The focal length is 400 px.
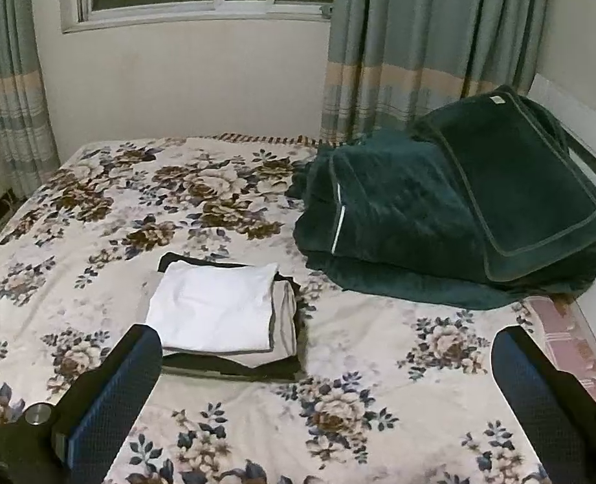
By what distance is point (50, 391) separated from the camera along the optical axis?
65.6cm

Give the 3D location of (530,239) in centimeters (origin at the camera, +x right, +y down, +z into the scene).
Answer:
(51.9, 0.1, 78.9)

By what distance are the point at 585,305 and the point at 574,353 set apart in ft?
0.604

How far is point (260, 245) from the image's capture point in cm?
102.9

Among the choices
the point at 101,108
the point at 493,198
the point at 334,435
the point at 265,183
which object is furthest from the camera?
the point at 101,108

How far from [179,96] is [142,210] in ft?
2.363

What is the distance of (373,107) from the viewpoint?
1.518m

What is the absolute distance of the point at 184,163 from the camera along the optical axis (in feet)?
4.354

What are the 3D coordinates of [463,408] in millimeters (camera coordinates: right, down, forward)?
(313, 329, 682)

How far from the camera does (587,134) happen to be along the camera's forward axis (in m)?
0.949

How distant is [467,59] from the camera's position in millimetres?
1308

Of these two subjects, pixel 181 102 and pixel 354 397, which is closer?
pixel 354 397

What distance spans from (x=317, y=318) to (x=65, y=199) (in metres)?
0.907

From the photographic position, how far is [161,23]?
1.420 metres

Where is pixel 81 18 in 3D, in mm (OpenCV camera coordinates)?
(-1060, -1042, 1492)

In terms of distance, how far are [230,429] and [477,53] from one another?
1454mm

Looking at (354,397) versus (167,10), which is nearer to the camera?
(354,397)

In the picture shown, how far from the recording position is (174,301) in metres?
0.686

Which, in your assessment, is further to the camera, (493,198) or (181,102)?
(181,102)

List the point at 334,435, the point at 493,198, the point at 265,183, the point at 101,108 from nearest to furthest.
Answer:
1. the point at 334,435
2. the point at 493,198
3. the point at 265,183
4. the point at 101,108

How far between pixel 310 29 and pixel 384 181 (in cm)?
83.0

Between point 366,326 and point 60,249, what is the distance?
83.2 centimetres

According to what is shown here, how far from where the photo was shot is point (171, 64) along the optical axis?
151.9cm
